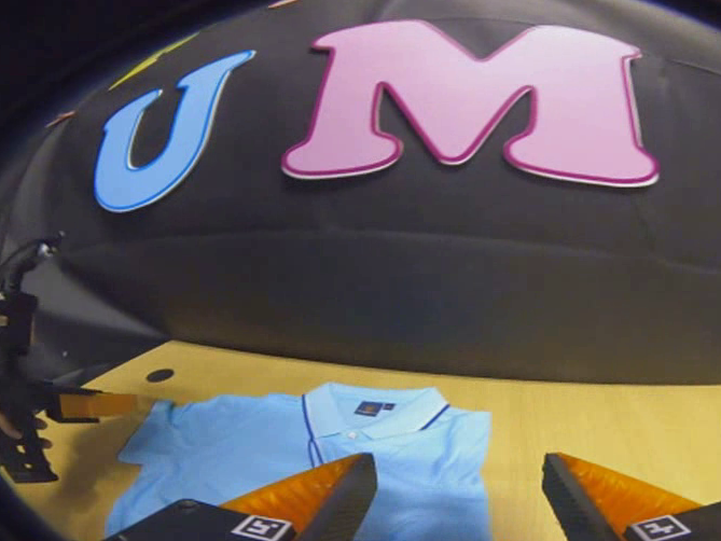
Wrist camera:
Between the shirt located at (404, 532) and the surface at (626, 141), which is further from where the shot was taken?
surface at (626, 141)
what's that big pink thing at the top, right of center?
It's a pink cutout of the letter M on the black backdrop.
Calculate the distance from the shirt located at (404, 532) to the surface at (626, 141). Report lengths in cm. A rough figure will do. Just the number.
43
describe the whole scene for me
A light blue collared shirt is laid out on a light wood tabletop, with orange-lined gripper jaws in the foreground and another dark robotic arm or gripper at the left. Behind the table is a black backdrop with a blue letter U and a pink letter M on it.
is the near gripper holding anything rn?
Nothing visible between its jaws
